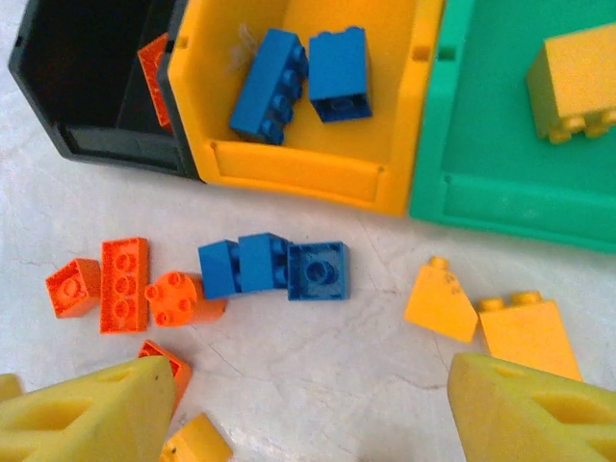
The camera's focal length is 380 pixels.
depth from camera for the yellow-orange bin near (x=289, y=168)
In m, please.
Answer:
About 0.198 m.
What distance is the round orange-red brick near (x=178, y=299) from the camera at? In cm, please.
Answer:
About 20.8 cm.
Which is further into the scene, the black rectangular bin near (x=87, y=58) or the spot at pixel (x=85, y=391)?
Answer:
The black rectangular bin near (x=87, y=58).
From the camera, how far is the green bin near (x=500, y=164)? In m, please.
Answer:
About 0.204 m.
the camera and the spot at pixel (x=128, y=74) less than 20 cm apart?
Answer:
Nope.
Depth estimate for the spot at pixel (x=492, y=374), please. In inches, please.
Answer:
About 3.0 in.
